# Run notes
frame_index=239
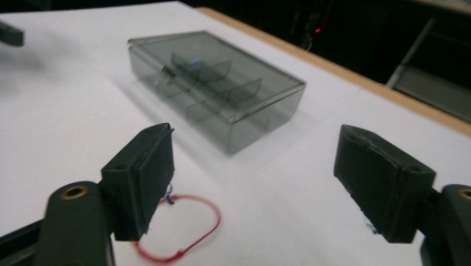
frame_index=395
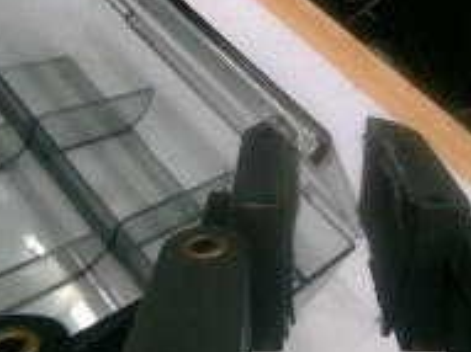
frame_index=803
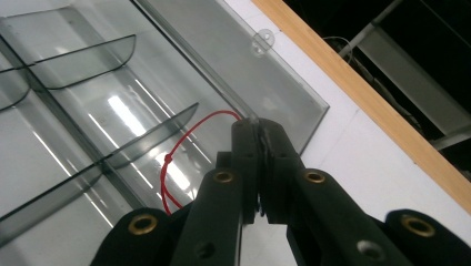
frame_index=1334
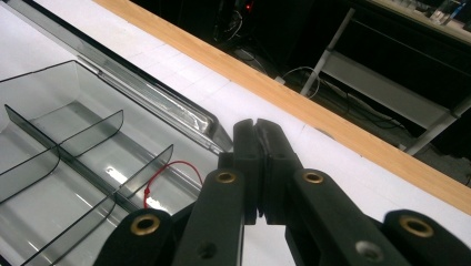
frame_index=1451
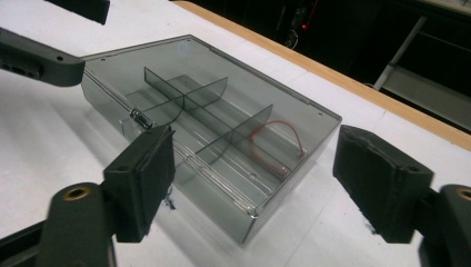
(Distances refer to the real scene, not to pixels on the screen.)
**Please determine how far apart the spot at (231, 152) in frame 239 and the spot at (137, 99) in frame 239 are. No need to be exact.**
14 centimeters

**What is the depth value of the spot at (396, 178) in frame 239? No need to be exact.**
7 centimeters

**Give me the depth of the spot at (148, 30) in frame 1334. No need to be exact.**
43 centimeters

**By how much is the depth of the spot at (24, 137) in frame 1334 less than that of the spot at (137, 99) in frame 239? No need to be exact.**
9 centimeters

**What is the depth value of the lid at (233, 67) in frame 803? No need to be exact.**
21 centimeters

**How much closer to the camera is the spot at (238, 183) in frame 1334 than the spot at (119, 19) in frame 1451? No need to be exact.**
32 centimeters

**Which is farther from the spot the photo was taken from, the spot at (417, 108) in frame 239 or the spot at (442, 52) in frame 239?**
the spot at (442, 52) in frame 239

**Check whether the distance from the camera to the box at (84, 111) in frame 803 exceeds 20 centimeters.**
no

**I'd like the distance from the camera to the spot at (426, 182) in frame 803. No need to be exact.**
24 centimeters

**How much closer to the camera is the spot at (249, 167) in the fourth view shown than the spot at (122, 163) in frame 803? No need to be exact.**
4 centimeters

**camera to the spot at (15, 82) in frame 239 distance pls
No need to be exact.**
28 centimeters

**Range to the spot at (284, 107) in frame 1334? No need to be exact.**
37 centimeters

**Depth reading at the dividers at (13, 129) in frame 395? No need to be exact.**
22 centimeters

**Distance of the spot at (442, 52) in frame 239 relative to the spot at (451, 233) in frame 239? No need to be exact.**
165 centimeters

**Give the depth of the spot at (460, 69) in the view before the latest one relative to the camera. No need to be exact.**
117 centimeters

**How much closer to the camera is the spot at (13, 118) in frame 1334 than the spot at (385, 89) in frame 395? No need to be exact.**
23 centimeters

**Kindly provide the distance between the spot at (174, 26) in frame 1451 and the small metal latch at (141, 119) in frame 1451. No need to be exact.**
31 centimeters

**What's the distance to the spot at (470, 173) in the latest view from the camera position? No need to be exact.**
25 centimeters

